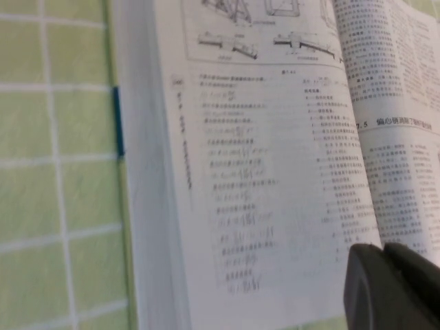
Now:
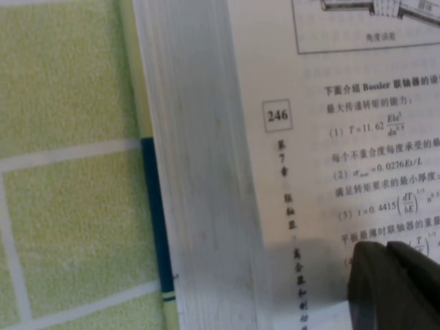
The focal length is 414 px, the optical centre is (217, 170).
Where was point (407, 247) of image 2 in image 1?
on the gripper
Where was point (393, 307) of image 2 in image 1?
on the gripper
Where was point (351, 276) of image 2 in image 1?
on the gripper
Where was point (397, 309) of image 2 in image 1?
on the gripper
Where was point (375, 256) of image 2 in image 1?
on the gripper
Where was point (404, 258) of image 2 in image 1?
on the gripper
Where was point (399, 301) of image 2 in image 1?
on the gripper
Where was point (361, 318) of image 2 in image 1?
on the gripper
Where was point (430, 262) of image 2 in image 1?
on the gripper
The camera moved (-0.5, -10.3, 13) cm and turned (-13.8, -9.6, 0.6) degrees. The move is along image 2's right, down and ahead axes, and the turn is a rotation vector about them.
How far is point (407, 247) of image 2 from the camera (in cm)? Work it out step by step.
Same point in image 1: it moves with the camera, so can't triangulate
Depth by eye ~ 10.8 cm
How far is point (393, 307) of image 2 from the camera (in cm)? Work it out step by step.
Same point in image 1: it moves with the camera, so can't triangulate
Depth by eye ~ 7.9 cm
